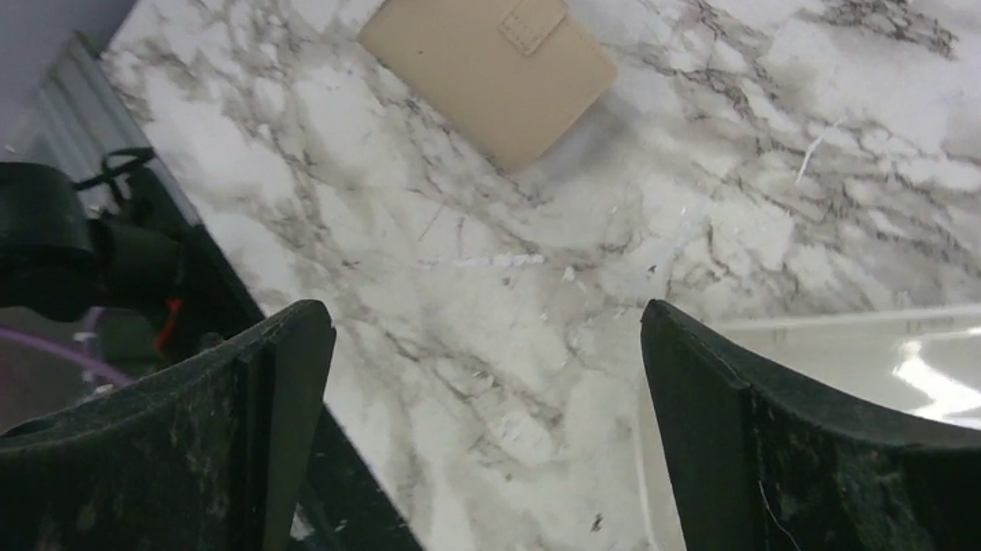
What's the straight-line gap from fingertip to the tan card holder at (474,34)? No need to be exact. The gap from the gripper tips to the tan card holder at (474,34) is around 16 cm.
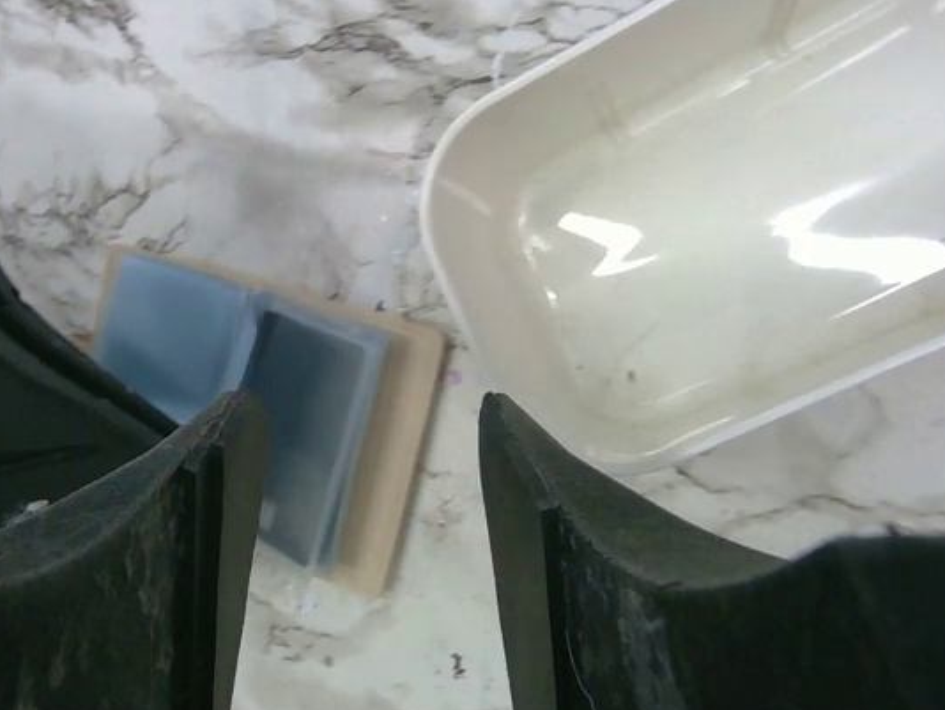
What's the straight-line gap from fingertip to the white tray at (811,174)? No need to be exact. The gap from the gripper tips to the white tray at (811,174) is around 18 cm.
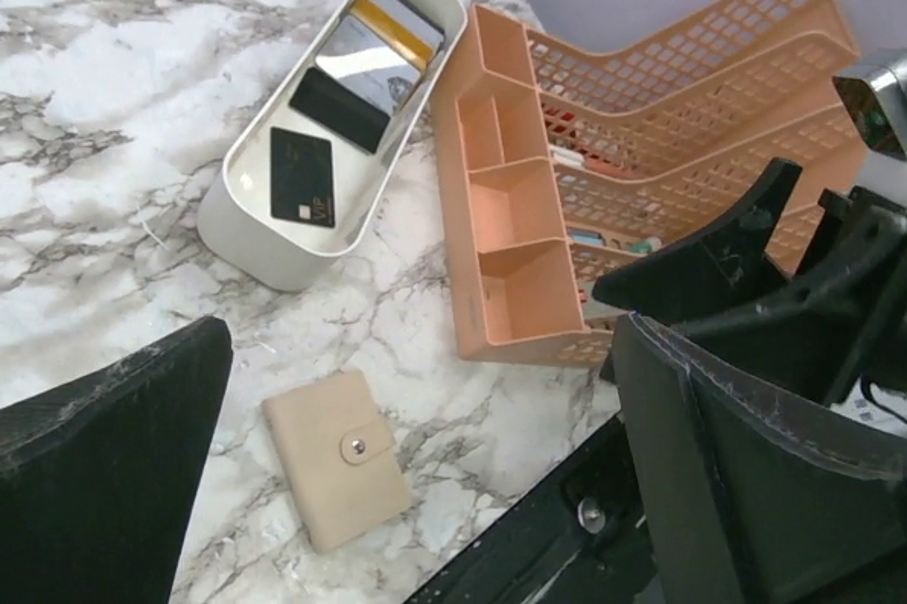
What's the straight-line gap from fingertip to the black card at (300,151)? No need to be exact. The gap from the gripper tips to the black card at (300,151) is around 43 cm.
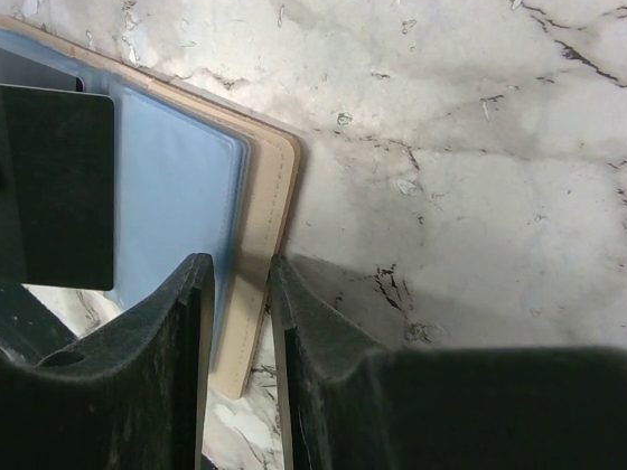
What's the straight-line gap from fingertip to the black card at (39,131)? No need to be exact. The gap from the gripper tips to the black card at (39,131) is around 8 cm.
